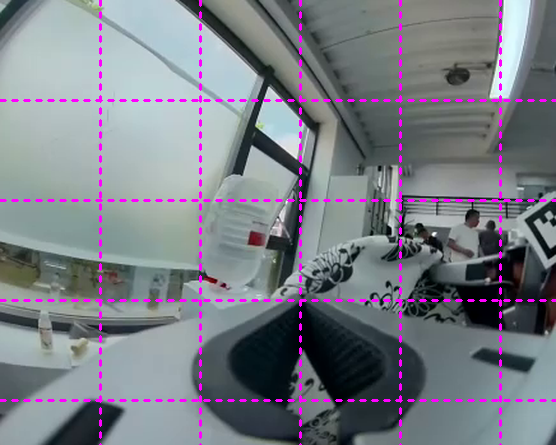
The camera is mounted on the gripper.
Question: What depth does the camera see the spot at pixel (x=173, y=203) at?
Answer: 113 centimeters, roughly.

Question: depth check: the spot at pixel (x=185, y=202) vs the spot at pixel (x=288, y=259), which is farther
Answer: I think the spot at pixel (x=288, y=259).

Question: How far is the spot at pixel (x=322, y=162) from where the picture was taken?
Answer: Close to 198 centimeters.

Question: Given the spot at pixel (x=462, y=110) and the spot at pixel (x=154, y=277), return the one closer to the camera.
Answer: The spot at pixel (x=154, y=277) sits closer.

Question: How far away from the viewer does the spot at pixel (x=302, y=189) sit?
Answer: The depth is 202 centimeters.

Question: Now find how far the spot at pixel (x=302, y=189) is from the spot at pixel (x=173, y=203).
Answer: 130 centimeters or so.

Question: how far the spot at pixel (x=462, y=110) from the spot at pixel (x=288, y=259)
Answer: I'd say 263 centimeters.

